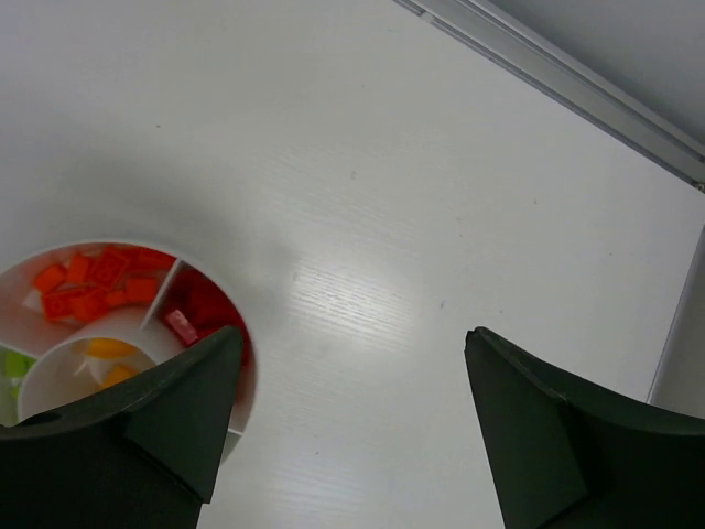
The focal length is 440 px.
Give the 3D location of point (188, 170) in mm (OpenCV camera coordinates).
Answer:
(-122, -71, 307)

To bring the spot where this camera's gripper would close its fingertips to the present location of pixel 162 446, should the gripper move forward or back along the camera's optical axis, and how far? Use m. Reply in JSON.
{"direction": "back", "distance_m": 0.061}

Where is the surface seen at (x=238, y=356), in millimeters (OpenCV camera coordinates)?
(-41, 29, 145)

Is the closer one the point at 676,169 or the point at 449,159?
the point at 449,159

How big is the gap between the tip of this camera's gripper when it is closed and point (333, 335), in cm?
20.3

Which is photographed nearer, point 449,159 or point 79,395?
point 79,395

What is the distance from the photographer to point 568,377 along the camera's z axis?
0.095m

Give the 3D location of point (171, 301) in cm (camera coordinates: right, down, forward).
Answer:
(-11.5, 1.9, 26.2)

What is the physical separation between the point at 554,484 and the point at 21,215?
332mm

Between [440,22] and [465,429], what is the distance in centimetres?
35.5

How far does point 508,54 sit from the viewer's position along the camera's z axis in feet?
1.251

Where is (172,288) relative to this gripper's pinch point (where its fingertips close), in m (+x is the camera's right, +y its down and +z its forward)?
(-0.111, -0.011, 0.112)

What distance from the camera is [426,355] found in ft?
1.233

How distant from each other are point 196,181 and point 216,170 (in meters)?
0.016

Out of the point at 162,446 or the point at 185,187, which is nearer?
the point at 162,446

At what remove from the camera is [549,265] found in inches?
16.12

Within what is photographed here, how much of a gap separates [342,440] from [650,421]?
1.050ft

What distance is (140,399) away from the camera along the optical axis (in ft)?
0.274

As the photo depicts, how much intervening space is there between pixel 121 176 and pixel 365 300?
7.83 inches

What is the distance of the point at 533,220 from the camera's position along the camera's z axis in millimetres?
401

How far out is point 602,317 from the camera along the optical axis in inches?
17.11

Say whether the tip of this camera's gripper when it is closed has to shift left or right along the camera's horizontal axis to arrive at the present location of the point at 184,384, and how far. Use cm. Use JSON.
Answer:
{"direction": "left", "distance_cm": 3.8}

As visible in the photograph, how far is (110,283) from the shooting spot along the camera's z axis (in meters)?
0.266

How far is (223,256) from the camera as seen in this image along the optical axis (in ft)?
1.045

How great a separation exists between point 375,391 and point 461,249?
5.61 inches

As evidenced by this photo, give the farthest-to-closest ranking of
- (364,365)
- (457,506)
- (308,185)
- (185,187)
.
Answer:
(457,506)
(364,365)
(308,185)
(185,187)

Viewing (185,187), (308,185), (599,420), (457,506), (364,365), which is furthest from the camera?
(457,506)
